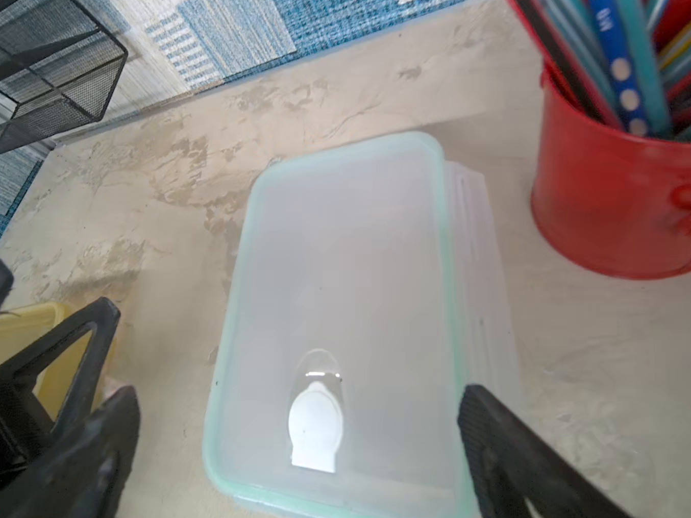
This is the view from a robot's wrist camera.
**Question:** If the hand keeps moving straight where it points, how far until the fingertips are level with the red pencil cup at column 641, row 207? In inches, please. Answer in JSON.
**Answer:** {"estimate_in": 2.7}

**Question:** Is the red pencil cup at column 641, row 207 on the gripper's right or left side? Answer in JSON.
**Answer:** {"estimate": "right"}

